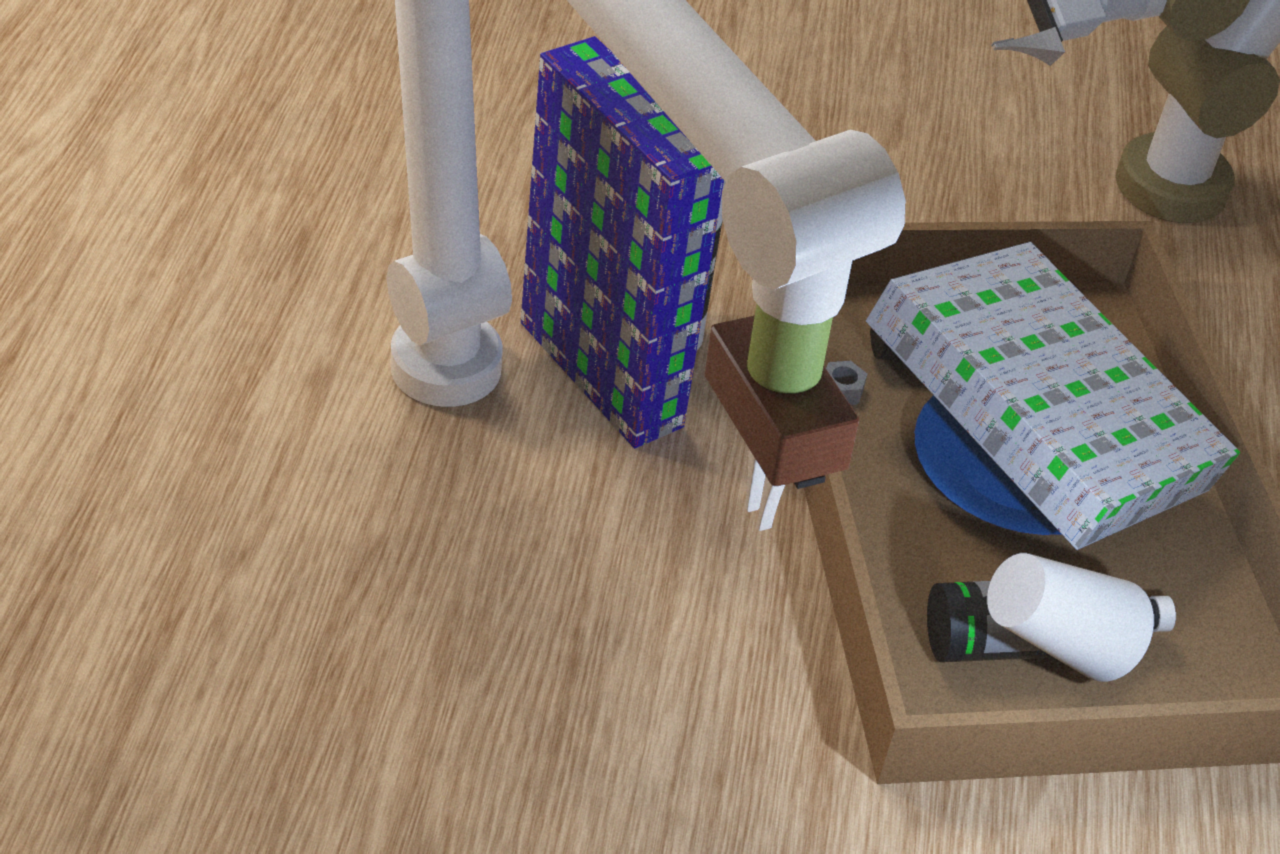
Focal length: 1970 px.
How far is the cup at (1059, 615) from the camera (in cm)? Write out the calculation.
Real size ≈ 13.3 cm
Edge pixels: (987, 596), (1149, 640)
Size in the image = √((1149 − 987)² + (640 − 596)²) = 168 px
Distance from the camera = focal length × real size ÷ size in the image = 1970 × 13.3 ÷ 168 = 156.0 cm
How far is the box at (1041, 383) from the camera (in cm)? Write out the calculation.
Real size ≈ 29.5 cm
Edge pixels: (928, 270), (1166, 508)
Size in the image = √((1166 − 928)² + (508 − 270)²) = 337 px
Distance from the camera = focal length × real size ÷ size in the image = 1970 × 29.5 ÷ 337 = 172.4 cm
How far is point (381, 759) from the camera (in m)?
1.533
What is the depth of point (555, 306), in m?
1.822
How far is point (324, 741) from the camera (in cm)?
154.0
